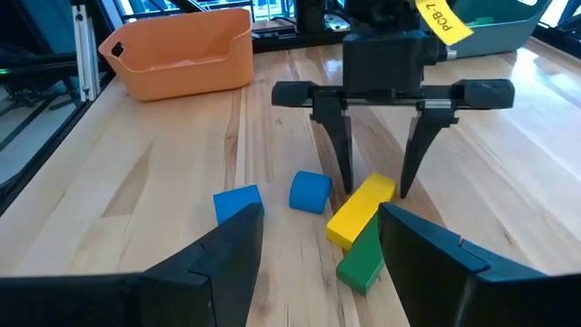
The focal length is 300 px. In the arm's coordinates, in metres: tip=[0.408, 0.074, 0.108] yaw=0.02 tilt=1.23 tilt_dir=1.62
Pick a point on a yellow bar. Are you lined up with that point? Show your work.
Yellow bar: at (348, 222)
Where the gripper would land if lowered vertically: below the image
Gap right in the image ≈ 0.020 m
Gap up in the image ≈ 0.075 m
Image right, in the arm's axes = (cos(yaw), sin(yaw)) = (cos(0.02), sin(0.02)) = (1.000, 0.020)
Image up, in the arm's axes = (-sin(yaw), cos(yaw)) = (-0.020, 1.000)
Move = gap right * image right + gap up * image up = 0.020 * (1.000, 0.020) + 0.075 * (-0.020, 1.000) = (0.018, 0.075) m
Target = tip + move = (0.408, 0.074) + (0.018, 0.075) = (0.426, 0.149) m
Distance to move = sqrt(0.018^2 + 0.075^2) = 0.077 m
Lined up (within 0.02 m)? 0.077 >= 0.02, so no
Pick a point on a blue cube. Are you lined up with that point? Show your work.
Blue cube: at (231, 200)
Where the gripper would land if lowered vertically: below the image
Gap right in the image ≈ -0.074 m
Gap up in the image ≈ 0.098 m
Image right, in the arm's axes = (cos(yaw), sin(yaw)) = (cos(0.02), sin(0.02)) = (1.000, 0.020)
Image up, in the arm's axes = (-sin(yaw), cos(yaw)) = (-0.020, 1.000)
Move = gap right * image right + gap up * image up = -0.074 * (1.000, 0.020) + 0.098 * (-0.020, 1.000) = (-0.076, 0.097) m
Target = tip + move = (0.408, 0.074) + (-0.076, 0.097) = (0.332, 0.171) m
Distance to move = sqrt((-0.076)^2 + 0.097^2) = 0.123 m
Lined up (within 0.02 m)? 0.123 >= 0.02, so no
